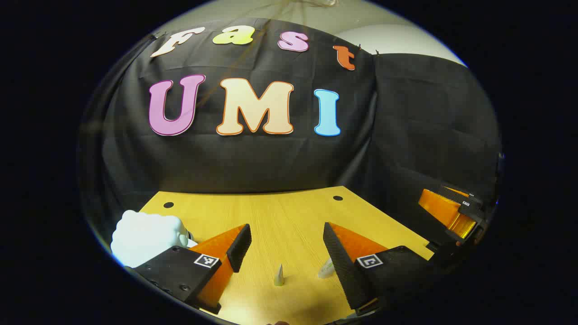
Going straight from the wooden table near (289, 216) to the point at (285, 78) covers 27.1 in.
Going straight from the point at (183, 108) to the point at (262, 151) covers 17.4 in.
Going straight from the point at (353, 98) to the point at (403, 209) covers 30.9 in.
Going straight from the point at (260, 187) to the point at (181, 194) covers 17.5 in.
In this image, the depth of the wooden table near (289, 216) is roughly 20.7 in.
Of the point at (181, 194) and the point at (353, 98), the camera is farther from the point at (353, 98).
